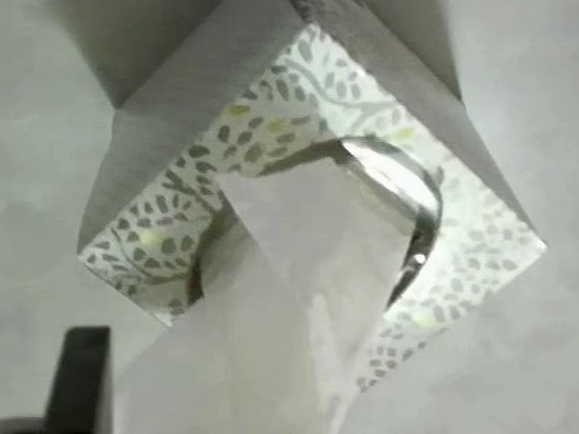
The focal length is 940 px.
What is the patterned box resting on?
The patterned box is on a pale, mottled grey surface.
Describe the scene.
A box with a grey and yellow leaf pattern on its top sits on a pale, mottled surface. A white sheet sticks out of its opening, which has a shiny, clear edge on one side. A dark, blurry object shows at the lower left edge.
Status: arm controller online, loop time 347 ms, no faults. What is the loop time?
The loop time is 347 ms.
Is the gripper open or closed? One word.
Unclear
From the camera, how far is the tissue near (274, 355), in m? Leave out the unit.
0.229
